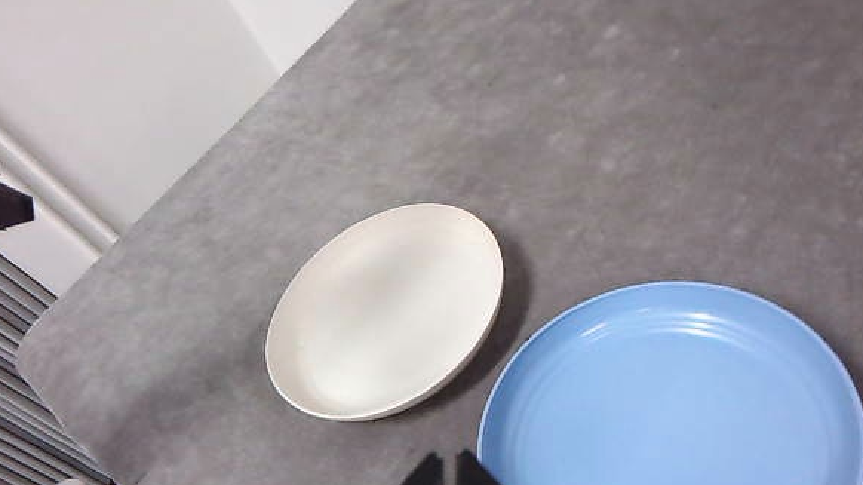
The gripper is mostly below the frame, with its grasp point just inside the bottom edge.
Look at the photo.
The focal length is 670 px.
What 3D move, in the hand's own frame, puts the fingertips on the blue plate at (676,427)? 0.128 m right, 0.122 m down and 0.221 m forward
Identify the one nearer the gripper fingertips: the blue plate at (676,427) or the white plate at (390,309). blue plate
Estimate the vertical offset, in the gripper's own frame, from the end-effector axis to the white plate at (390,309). 0.115 m down
